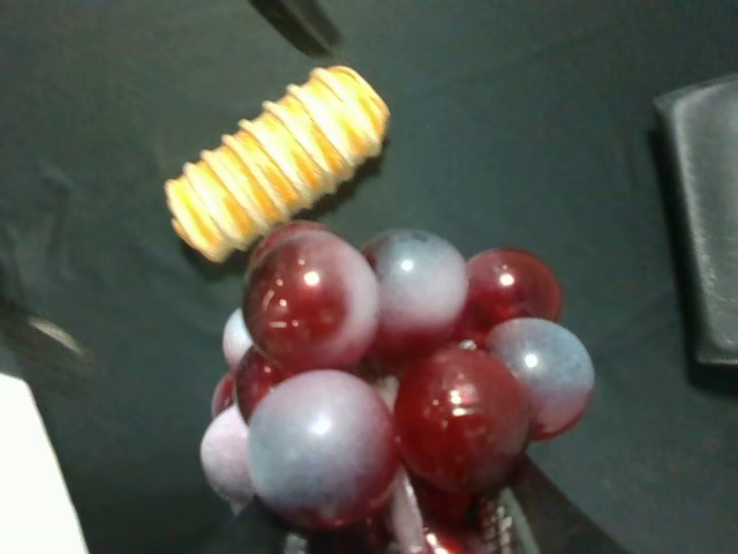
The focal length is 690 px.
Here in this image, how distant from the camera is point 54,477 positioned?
41.6 centimetres

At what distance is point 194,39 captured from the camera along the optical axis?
484mm

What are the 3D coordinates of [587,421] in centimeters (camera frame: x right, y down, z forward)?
(13.7, 8.7, 43.3)

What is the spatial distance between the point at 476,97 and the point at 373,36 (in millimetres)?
84

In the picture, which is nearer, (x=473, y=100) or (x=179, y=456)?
(x=179, y=456)

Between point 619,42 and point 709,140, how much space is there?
0.105 metres

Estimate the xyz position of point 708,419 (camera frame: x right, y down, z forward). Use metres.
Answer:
(0.214, 0.087, 0.440)

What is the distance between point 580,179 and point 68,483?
1.236ft

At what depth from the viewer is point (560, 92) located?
19.15 inches

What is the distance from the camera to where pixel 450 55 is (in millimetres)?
487

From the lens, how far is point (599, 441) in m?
0.431

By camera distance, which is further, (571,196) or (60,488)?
(571,196)

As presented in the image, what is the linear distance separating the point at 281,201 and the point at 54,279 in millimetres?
155

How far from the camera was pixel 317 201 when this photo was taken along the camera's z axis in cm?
46.1

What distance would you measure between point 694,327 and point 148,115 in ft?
1.241

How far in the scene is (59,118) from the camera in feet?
1.536

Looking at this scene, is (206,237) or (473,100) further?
(473,100)

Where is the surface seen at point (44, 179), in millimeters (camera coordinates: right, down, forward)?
(-210, -66, 458)

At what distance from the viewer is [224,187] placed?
1.366ft

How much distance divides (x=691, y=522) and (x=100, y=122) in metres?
0.453

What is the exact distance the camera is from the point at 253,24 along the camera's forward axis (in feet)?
1.600
